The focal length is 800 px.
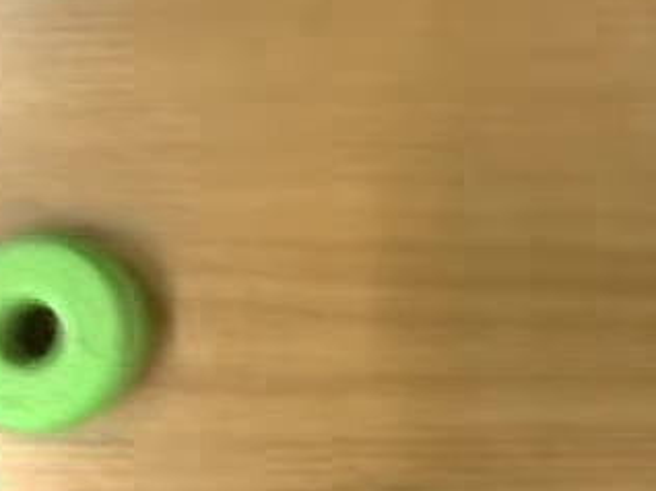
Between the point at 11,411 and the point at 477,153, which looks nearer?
the point at 11,411

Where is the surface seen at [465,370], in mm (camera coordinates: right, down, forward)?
(37, 34, 221)

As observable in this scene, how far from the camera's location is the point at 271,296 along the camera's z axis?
8.71 inches

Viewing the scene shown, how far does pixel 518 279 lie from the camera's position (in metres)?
0.222

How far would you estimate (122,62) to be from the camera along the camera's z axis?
0.735 feet

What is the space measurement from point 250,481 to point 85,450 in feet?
0.150

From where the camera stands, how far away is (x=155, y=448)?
0.219 m

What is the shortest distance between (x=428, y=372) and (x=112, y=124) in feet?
0.365

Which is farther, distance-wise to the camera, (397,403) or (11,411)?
(397,403)

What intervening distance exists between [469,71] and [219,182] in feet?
0.252

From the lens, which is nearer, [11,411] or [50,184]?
[11,411]

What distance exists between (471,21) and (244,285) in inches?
3.87

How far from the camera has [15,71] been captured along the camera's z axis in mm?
224

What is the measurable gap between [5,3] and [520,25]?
0.147m

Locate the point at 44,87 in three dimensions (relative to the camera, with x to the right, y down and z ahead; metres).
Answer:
(-0.080, -0.045, 0.223)

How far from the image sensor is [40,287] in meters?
0.201

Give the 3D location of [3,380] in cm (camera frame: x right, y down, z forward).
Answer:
(-8.1, 3.4, 20.0)

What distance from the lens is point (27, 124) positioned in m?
0.223

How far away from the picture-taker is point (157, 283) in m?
0.221

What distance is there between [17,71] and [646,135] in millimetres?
179

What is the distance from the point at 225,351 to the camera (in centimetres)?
22.1
